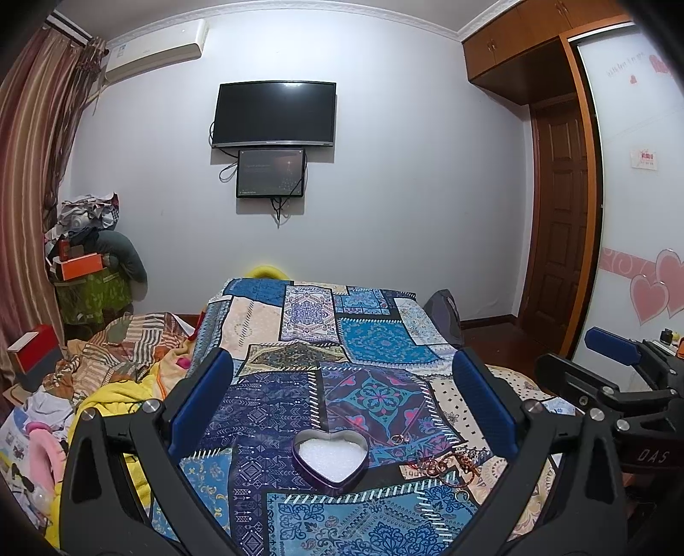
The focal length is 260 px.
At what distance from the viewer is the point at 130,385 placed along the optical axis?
405 millimetres

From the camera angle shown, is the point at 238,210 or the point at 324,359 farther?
the point at 238,210

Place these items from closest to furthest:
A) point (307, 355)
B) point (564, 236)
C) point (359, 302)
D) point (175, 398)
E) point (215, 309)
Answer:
1. point (175, 398)
2. point (307, 355)
3. point (215, 309)
4. point (359, 302)
5. point (564, 236)

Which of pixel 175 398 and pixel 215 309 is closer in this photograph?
pixel 175 398

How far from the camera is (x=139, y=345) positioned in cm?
78.3

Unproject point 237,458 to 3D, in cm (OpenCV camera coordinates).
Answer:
(-14.3, 24.6, 27.1)

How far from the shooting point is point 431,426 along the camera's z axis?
1.219 ft

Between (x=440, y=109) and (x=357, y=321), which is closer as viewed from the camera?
(x=357, y=321)

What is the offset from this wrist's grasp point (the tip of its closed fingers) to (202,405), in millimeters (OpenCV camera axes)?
(-53, 15, -49)

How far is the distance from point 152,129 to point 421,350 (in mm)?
1989

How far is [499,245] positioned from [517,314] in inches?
27.61

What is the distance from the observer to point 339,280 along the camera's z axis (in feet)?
5.615

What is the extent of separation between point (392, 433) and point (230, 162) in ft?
5.250

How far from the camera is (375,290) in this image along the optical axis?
3.418 feet

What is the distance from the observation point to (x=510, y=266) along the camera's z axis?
196.5 centimetres

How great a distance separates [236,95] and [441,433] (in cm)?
179.8

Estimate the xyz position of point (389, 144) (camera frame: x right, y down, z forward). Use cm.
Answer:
(29.9, -85.5, 154.3)

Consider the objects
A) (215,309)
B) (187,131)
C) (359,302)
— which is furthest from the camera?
(187,131)

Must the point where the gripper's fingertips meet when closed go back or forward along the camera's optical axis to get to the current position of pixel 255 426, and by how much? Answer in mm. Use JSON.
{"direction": "forward", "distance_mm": 202}

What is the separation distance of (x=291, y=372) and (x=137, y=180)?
1.721m

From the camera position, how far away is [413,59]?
1395 mm

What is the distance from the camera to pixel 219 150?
1.361 meters

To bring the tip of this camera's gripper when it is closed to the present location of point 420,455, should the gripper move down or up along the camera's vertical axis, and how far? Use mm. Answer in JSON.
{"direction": "down", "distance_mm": 229}

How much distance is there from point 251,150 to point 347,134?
601 millimetres

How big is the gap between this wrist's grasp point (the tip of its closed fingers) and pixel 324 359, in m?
0.459

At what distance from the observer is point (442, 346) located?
0.758 metres

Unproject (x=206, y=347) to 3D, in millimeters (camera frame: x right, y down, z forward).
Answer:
(-352, 185, 594)
